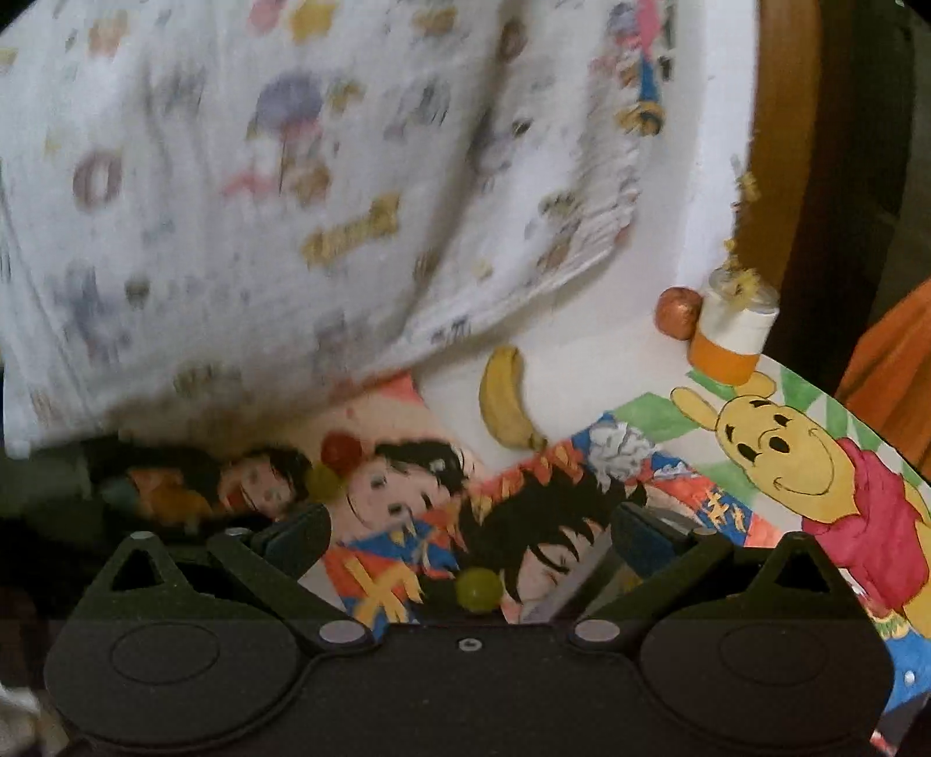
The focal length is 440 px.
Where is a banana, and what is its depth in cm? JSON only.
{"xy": [508, 399], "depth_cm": 33.7}
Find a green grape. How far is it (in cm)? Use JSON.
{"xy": [478, 589], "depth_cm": 23.1}
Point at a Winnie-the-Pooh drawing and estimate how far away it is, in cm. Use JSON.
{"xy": [815, 466], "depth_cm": 30.9}
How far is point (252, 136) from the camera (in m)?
0.191
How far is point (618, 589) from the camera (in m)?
0.231
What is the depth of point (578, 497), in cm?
29.6
